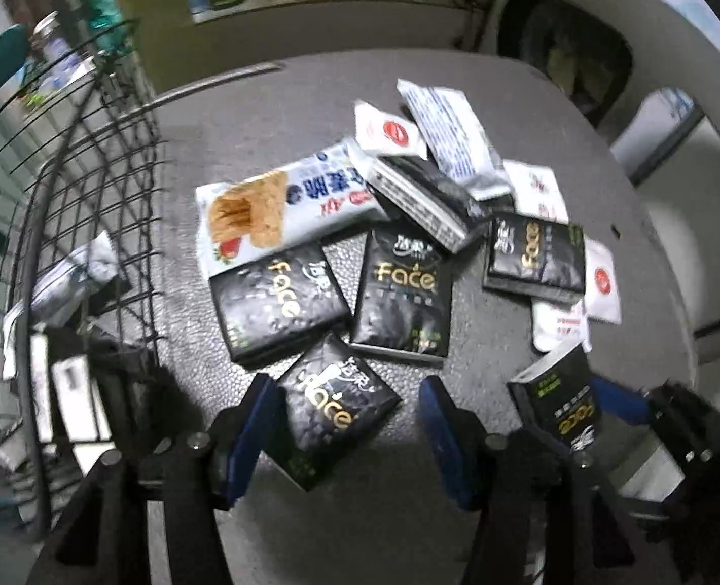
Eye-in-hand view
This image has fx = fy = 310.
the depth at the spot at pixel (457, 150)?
The distance from the camera to the spot at pixel (457, 150) is 18.6 cm.
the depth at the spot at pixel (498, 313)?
The distance from the camera to the spot at pixel (498, 313) is 17.8 cm.
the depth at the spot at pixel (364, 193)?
The distance from the camera to the spot at pixel (364, 193) is 16.9 cm.
